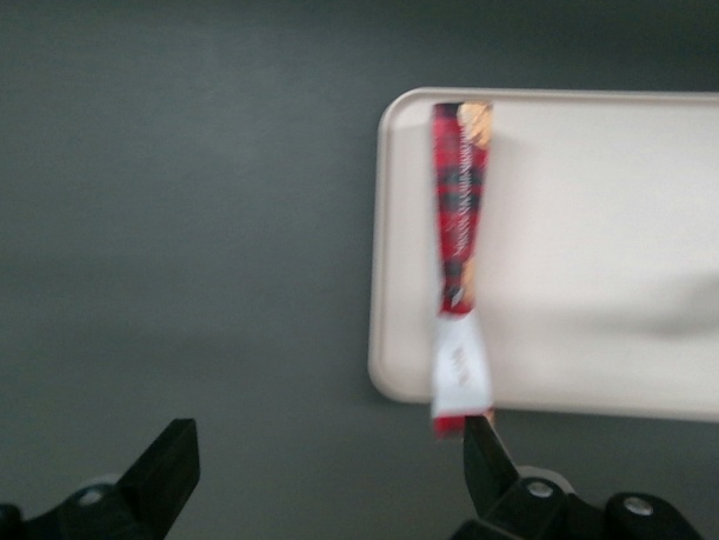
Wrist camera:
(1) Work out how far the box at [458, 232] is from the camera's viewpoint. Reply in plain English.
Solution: 304 millimeters or so.
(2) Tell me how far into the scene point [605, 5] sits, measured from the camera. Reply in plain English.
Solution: Around 362 millimeters.
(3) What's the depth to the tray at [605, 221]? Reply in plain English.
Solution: Estimated at 384 millimeters.
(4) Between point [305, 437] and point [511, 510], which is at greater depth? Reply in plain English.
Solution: I think point [305, 437].
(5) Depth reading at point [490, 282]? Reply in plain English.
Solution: 399 millimeters.
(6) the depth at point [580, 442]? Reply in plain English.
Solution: About 416 millimeters from the camera.
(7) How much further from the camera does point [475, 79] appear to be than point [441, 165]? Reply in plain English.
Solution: 73 millimeters behind.
